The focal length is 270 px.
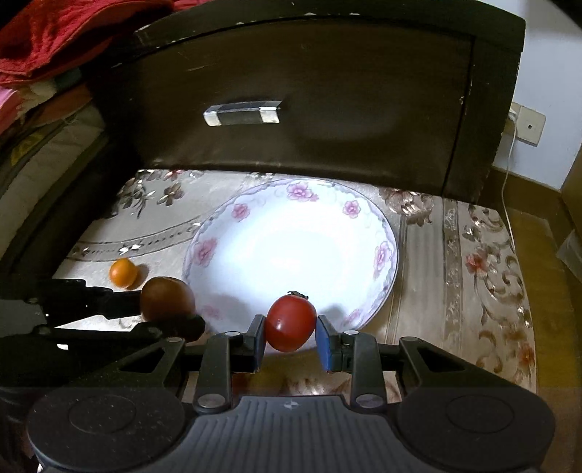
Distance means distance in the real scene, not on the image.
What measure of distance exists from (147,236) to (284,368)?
236 mm

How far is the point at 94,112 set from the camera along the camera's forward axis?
12.05 inches

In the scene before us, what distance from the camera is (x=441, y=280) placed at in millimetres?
215

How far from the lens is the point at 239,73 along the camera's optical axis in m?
0.229

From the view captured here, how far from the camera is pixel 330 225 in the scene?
259 millimetres

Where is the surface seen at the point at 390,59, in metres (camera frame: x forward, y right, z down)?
(0.176, 0.084, -0.171)

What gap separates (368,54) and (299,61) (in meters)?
0.065

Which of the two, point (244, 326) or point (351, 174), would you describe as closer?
point (244, 326)

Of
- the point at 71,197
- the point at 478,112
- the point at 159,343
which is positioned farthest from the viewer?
the point at 71,197

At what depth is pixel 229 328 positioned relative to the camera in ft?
0.654

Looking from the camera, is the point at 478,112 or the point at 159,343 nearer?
the point at 159,343

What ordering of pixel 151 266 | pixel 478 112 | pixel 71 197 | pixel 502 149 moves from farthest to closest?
pixel 502 149, pixel 71 197, pixel 151 266, pixel 478 112

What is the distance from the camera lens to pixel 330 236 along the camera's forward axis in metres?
0.253

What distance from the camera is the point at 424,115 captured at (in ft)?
0.681

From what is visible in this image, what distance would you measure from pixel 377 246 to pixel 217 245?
5.87 inches

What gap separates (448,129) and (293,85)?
158 millimetres

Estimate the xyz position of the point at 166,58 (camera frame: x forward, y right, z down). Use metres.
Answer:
(0.223, -0.146, -0.228)

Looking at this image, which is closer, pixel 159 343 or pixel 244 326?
pixel 159 343

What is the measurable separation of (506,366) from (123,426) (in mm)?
245

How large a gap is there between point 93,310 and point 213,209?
195mm

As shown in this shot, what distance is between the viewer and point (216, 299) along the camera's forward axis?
0.730ft

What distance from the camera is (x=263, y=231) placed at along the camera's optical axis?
0.881 ft

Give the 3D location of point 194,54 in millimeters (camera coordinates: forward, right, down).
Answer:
(216, -107, -218)
